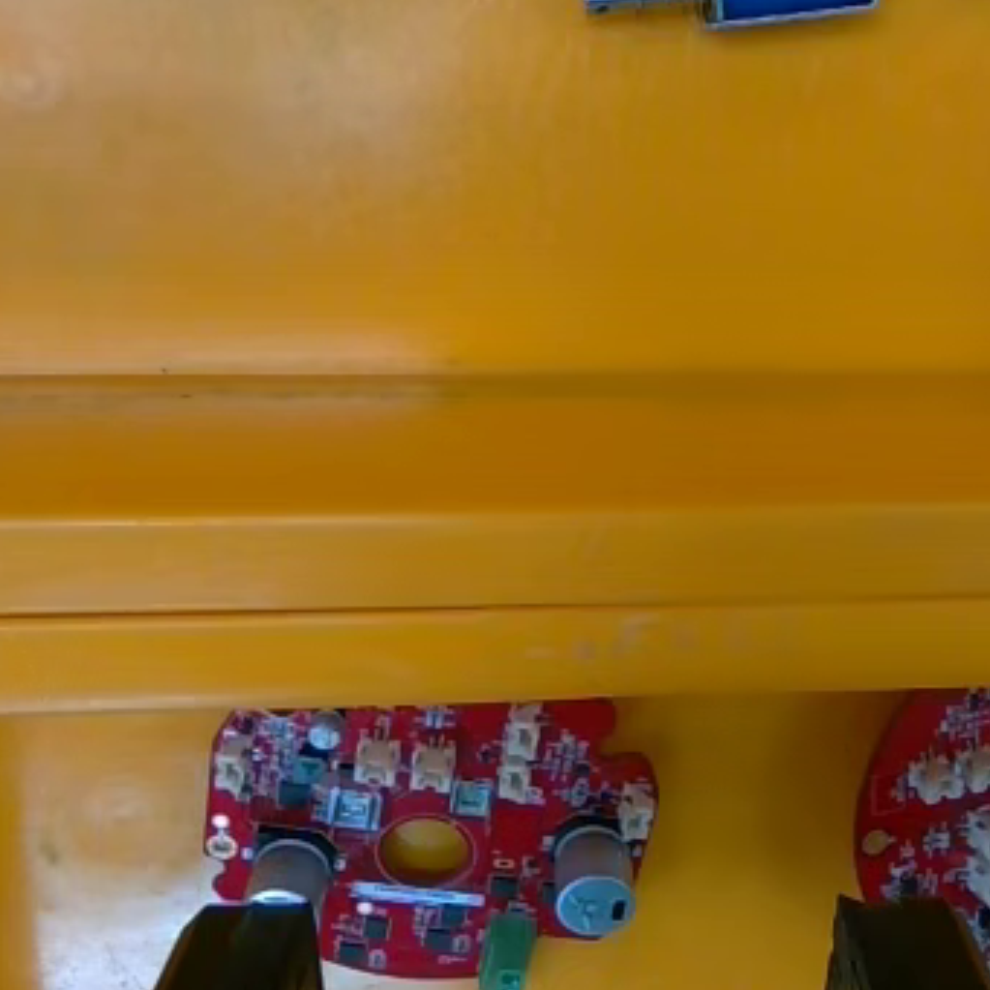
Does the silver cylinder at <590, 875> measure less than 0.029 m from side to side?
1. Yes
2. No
1.
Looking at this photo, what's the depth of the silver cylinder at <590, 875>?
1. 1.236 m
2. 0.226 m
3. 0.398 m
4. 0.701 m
2.
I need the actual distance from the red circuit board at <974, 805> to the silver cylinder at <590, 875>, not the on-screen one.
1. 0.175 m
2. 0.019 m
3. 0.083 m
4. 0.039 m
3.
